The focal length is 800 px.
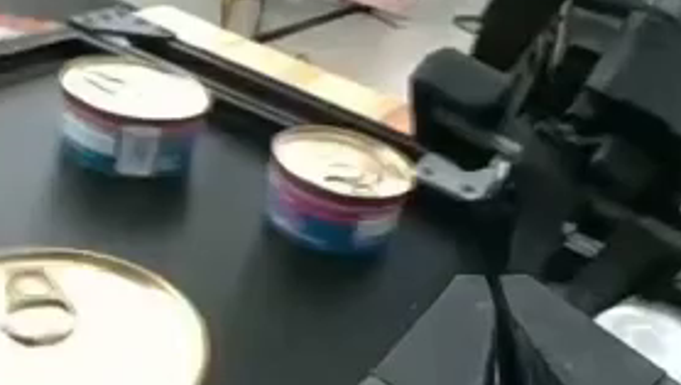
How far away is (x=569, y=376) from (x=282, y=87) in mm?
576

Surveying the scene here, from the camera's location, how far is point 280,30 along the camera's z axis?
11.649 feet

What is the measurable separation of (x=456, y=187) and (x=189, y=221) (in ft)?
0.601

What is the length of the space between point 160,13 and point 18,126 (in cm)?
28.2

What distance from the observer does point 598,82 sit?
27.3cm

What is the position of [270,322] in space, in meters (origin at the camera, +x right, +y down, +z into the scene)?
(-0.033, 0.064, 0.400)

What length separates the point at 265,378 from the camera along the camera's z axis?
0.364 meters

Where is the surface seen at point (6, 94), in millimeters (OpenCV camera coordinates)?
(-216, -64, 538)

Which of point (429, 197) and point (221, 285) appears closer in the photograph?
point (221, 285)

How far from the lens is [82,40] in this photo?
61.7 centimetres

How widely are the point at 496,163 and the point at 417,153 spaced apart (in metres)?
0.251

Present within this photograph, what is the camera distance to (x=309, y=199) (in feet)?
1.487

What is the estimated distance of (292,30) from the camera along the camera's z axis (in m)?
3.600

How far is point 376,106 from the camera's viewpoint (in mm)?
688

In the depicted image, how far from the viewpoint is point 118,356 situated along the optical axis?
23.8cm

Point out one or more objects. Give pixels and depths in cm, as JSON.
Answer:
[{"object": "cans", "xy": [341, 192], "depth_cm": 44.8}]

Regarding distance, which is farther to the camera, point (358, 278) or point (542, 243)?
point (358, 278)

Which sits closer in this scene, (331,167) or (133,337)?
(133,337)
